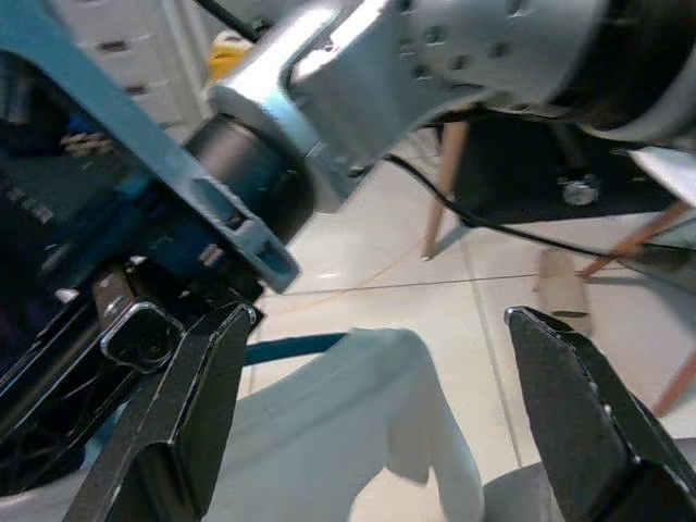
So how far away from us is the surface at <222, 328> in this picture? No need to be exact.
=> 3 inches.
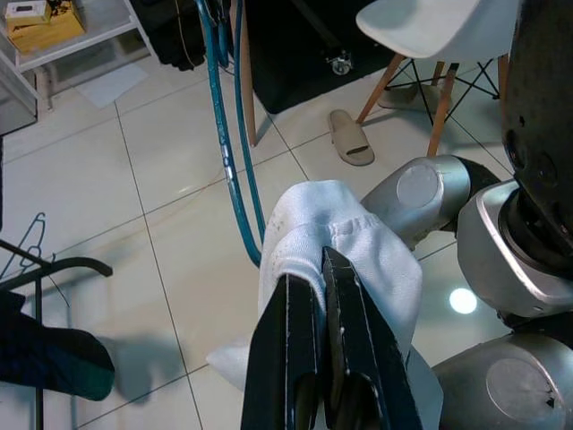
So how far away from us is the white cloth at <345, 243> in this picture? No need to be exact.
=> 5 inches.
